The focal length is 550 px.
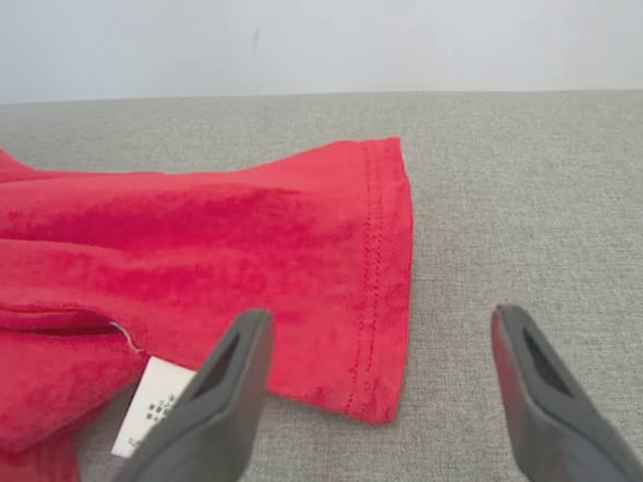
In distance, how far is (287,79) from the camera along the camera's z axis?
63.3 cm

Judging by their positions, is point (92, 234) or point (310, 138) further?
point (310, 138)

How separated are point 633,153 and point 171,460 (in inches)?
12.92

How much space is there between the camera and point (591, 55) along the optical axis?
0.562 meters

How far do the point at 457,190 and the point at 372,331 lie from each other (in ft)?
0.416

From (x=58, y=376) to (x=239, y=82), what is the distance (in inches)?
20.01

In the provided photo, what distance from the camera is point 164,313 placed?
0.199m

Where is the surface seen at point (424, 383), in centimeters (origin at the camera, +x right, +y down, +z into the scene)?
(3.8, 5.3, 19.7)

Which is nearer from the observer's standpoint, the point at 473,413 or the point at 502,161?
the point at 473,413

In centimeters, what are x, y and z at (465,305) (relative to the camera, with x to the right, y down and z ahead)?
(6.1, 2.7, 22.3)

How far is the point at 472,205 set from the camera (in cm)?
27.8

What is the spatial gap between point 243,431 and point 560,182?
255 mm

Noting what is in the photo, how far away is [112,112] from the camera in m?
0.442

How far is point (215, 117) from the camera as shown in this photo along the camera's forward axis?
0.411 meters

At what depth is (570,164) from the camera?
0.307 metres

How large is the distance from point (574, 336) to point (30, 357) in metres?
0.193

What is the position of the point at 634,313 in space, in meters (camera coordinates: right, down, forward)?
(0.129, 0.029, 0.208)

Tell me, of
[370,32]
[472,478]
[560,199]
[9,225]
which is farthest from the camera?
[370,32]

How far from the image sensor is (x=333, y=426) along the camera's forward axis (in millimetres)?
190

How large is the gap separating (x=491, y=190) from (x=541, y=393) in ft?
0.721

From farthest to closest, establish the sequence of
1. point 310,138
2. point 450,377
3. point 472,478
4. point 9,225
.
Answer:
1. point 310,138
2. point 9,225
3. point 450,377
4. point 472,478

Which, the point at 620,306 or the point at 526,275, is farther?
the point at 526,275

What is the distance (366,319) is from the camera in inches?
7.66
